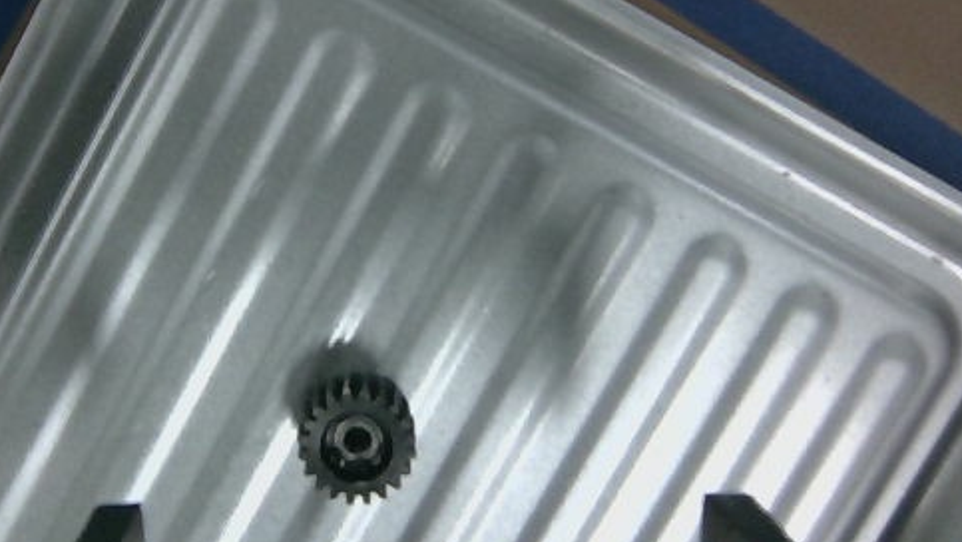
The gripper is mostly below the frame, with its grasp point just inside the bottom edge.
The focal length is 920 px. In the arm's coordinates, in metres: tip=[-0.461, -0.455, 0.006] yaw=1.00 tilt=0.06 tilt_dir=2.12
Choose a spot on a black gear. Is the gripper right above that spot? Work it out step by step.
Black gear: at (355, 425)
Spot straight below the gripper: (410, 493)
Gap right in the picture ≈ -0.010 m
Gap up in the picture ≈ 0.015 m
Picture right, in the arm's axes = (cos(yaw), sin(yaw)) = (cos(1.00), sin(1.00)) = (0.540, 0.841)
Picture up, in the arm's axes = (-sin(yaw), cos(yaw)) = (-0.841, 0.540)
Move = gap right · picture right + gap up · picture up = -0.010 · (0.540, 0.841) + 0.015 · (-0.841, 0.540) = (-0.018, 0.000) m
Target = tip + move = (-0.461, -0.455) + (-0.018, 0.000) = (-0.479, -0.455) m
Length of the move = √((-0.018)² + 0.000²) = 0.018 m
Lined up (within 0.02 m)? 0.018 < 0.02, so yes
